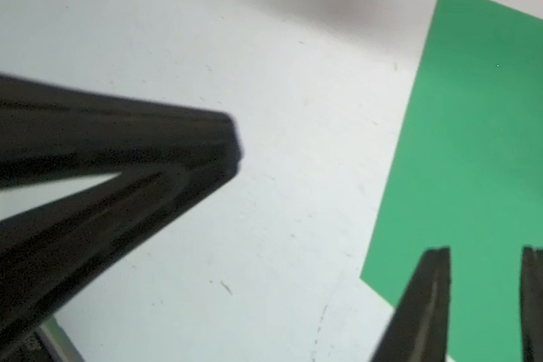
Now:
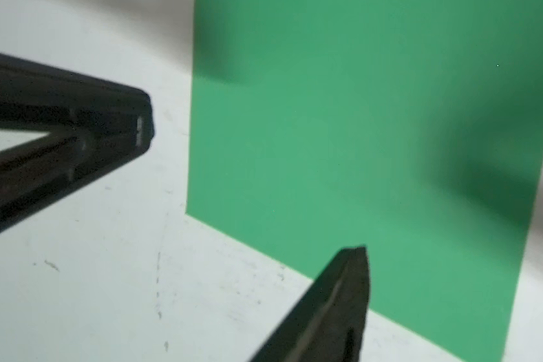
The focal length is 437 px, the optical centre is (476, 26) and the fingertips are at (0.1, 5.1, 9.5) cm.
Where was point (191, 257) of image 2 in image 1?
[355, 318]
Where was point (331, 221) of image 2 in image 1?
[497, 325]
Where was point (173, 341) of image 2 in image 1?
out of view
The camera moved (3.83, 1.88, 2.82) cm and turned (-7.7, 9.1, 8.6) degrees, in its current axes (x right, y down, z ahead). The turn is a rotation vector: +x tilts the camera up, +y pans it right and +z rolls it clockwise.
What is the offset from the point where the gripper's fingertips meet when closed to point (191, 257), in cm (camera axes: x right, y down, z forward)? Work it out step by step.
Same point in image 1: (355, 318)
Lens distortion: small
Corrected for the turn = (355, 318) rotated by (7.7, -9.1, -8.6) degrees = (330, 270)
Shift in x = 330 - 191 = 139 px
Pixels from centre = 330 - 476 = -146 px
Depth = (focal length * move right - pixels from centre * move ahead) / shift = (437 * 3.83 - (-146) * 2.82) / 139 = (1673.71 - (-411.72)) / 139 = 2085.43 / 139 = 15.0 cm
Right of the camera: about -9.8 cm
Down from the camera: about 7.4 cm
From the fingertips = (right, down, depth) - fingertips = (-9.8, 7.4, 15.0) - (0.1, 5.1, 9.5) = (-9.9, 2.3, 5.5) cm
Would closing now pinch that exact spot? no
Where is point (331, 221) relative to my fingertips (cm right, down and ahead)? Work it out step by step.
Same point in image 1: (497, 325)
Lens distortion: small
Corrected for the turn = (497, 325) rotated by (7.7, -9.1, -8.6) degrees = (466, 244)
Shift in x = 466 - 331 = 135 px
Pixels from centre = 466 - 476 = -10 px
Depth = (focal length * move right - pixels from centre * move ahead) / shift = (437 * 3.83 - (-10) * 2.82) / 135 = (1673.71 - (-28.2)) / 135 = 1701.91 / 135 = 12.6 cm
Right of the camera: about -4.2 cm
Down from the camera: about 5.3 cm
From the fingertips = (right, down, depth) - fingertips = (-4.2, 5.3, 12.6) - (0.1, 5.1, 9.5) = (-4.3, 0.2, 3.1) cm
Would closing now pinch that exact spot? no
